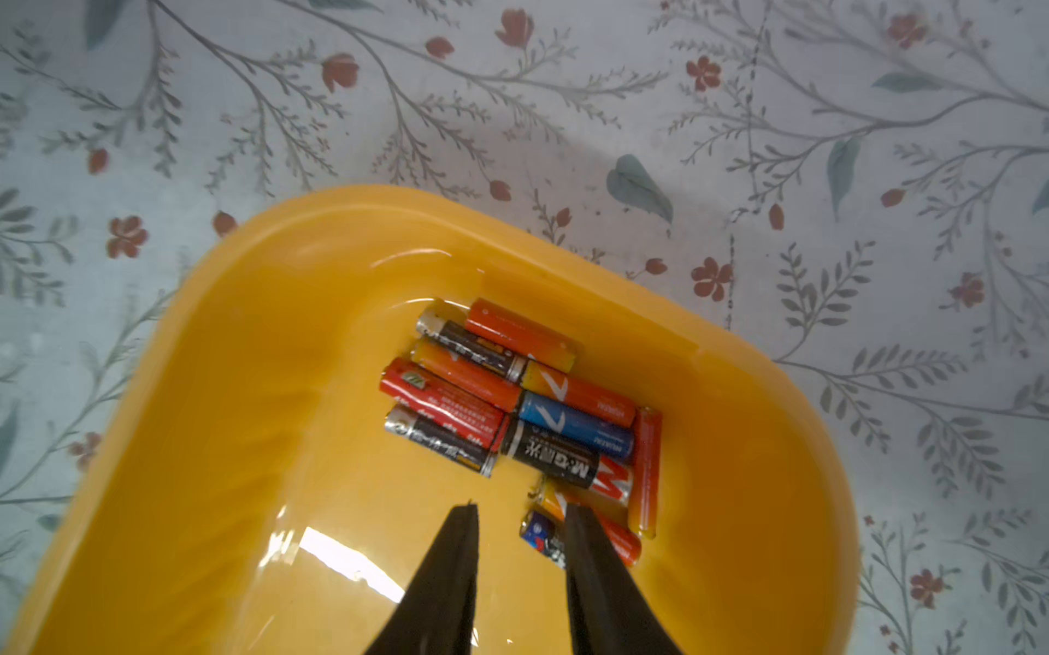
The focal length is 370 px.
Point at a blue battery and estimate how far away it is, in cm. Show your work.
Location: (602, 435)
Edge pixels: (521, 402), (632, 448)
Apparent size = √((632 − 521)² + (448 − 402)²) = 120 px
True size ≈ 4.5 cm
Distance = focal length × true size / apparent size = 370 × 4.5 / 120 = 13.9 cm
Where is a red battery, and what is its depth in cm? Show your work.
Location: (460, 412)
Edge pixels: (384, 371), (497, 432)
Apparent size = √((497 − 384)² + (432 − 371)²) = 128 px
True size ≈ 4.5 cm
Distance = focal length × true size / apparent size = 370 × 4.5 / 128 = 13.0 cm
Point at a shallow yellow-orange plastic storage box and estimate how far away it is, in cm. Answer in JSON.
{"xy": [253, 522], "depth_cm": 12.8}
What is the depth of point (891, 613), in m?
0.147
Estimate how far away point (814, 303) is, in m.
0.153
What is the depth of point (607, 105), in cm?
15.5
